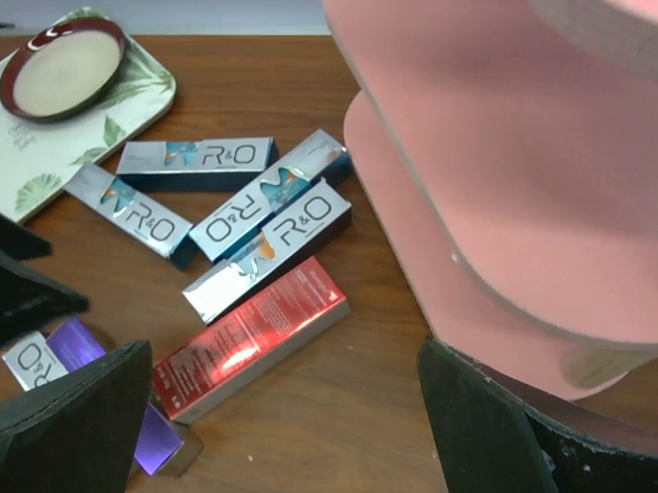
If the image were rotated by two quarter turns, would the pink board at pixel x=524, y=135 sit on the right or left?
left

Which direction, right or left, would a camera pan that heads toward the pink board at pixel x=524, y=135?
right

